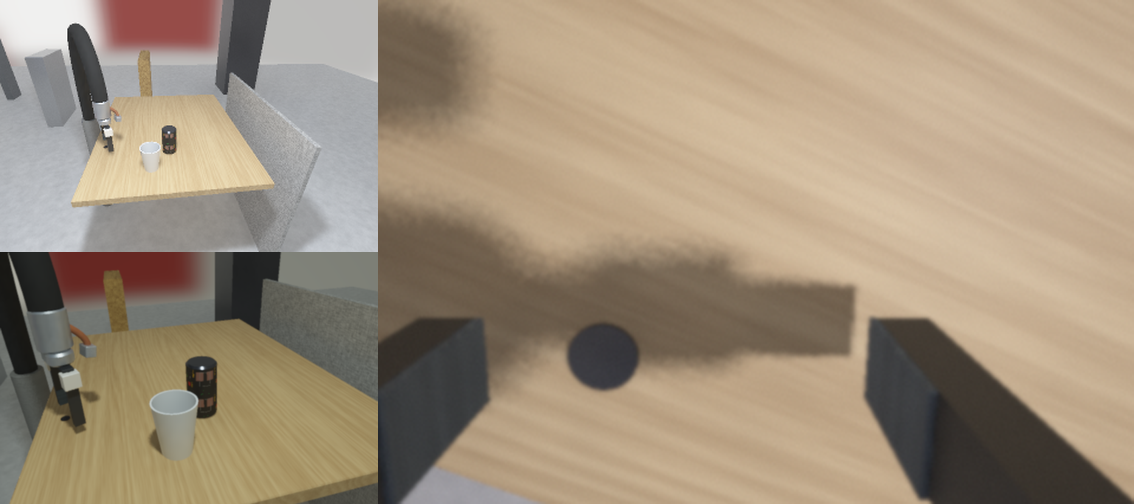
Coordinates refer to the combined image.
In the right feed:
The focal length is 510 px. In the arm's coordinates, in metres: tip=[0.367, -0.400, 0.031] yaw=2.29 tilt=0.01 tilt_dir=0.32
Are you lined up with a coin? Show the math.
Coin: at (601, 357)
Spot straight below the gripper: (687, 322)
Gap right in the picture ~ -0.025 m
Gap up in the picture ~ -0.010 m
Picture right, in the arm's axes = (cos(yaw), sin(yaw)) = (cos(2.29), sin(2.29)) = (-0.659, 0.752)
Picture up, in the arm's axes = (-sin(yaw), cos(yaw)) = (-0.752, -0.659)
Move = gap right * picture right + gap up * picture up = -0.025 * (-0.659, 0.752) + (-0.010) * (-0.752, -0.659) = (0.024, -0.012) m
Target = tip + move = (0.367, -0.400) + (0.024, -0.012) = (0.391, -0.412) m
Length of the move = sqrt(0.024**2 + (-0.012)**2) = 0.027 m
Lined up (within 0.02 m)? 0.027 >= 0.02, so no
